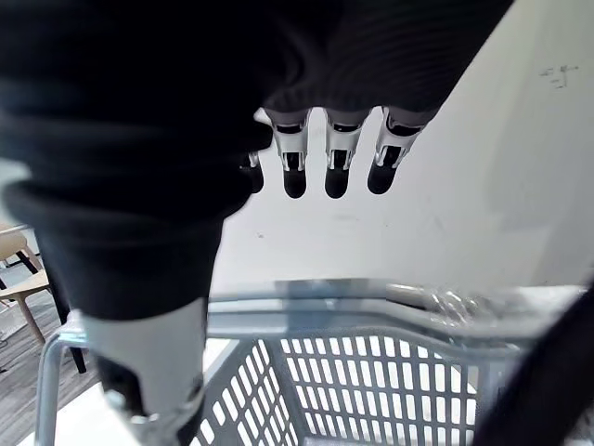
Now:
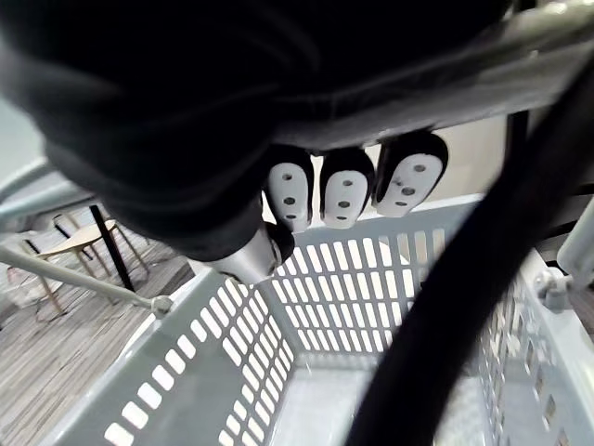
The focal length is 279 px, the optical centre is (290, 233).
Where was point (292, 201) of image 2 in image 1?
moved
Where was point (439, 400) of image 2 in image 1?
on the gripper
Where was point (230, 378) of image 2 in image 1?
out of view
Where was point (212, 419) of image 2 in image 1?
out of view
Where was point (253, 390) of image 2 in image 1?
out of view
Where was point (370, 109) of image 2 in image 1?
moved
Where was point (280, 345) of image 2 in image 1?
out of view
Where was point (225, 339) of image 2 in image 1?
out of view
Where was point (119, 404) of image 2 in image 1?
out of view
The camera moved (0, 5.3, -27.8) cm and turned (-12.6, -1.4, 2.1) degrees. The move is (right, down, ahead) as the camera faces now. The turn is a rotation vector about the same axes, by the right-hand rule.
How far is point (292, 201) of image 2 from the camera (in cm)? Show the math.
In image 1: it moved, so can't triangulate
Depth by eye ≈ 9.3 cm
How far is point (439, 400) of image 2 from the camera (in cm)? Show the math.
In image 1: it moves with the camera, so can't triangulate
Depth by eye ≈ 5.7 cm
